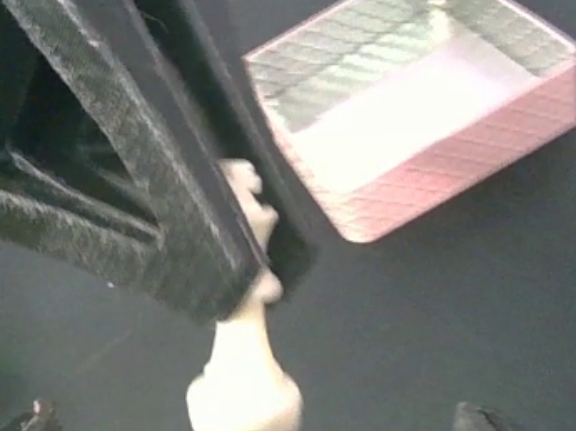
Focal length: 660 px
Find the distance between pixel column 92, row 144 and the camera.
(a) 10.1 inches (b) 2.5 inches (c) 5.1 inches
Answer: c
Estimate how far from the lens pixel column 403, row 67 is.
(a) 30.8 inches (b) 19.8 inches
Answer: b
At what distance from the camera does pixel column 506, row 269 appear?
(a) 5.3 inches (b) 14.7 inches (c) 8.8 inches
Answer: b
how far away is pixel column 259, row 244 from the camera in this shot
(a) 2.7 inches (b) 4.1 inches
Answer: b
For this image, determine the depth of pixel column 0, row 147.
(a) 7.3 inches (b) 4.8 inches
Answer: b
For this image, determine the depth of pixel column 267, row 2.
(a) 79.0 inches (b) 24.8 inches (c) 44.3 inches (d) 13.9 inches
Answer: b
